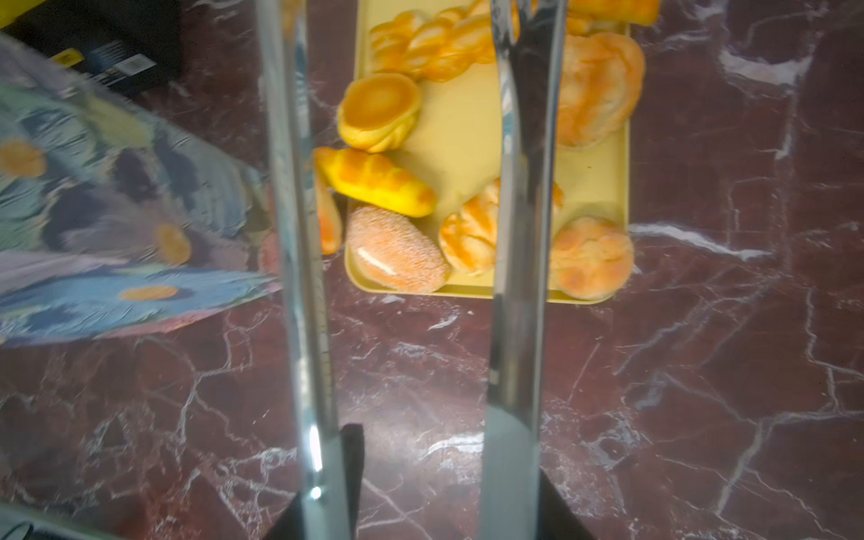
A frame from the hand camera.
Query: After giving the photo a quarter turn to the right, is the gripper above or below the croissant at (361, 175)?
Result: Below.
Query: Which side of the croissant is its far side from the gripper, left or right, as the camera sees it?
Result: Left.
